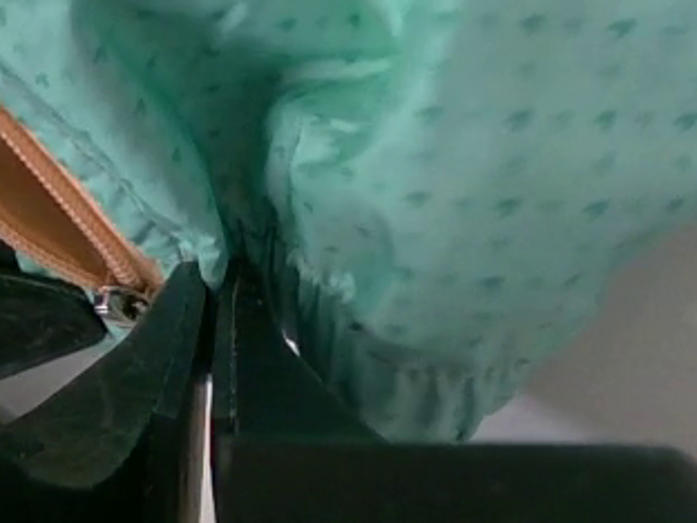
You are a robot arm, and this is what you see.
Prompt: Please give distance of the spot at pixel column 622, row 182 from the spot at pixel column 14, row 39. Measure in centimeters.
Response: 9cm

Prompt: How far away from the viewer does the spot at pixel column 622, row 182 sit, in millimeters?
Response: 130mm

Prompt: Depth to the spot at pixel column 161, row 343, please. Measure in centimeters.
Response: 10cm

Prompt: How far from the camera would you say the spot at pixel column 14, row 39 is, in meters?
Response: 0.13m

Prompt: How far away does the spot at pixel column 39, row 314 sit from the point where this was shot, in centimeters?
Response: 17cm

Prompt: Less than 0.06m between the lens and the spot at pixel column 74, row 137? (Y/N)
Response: N

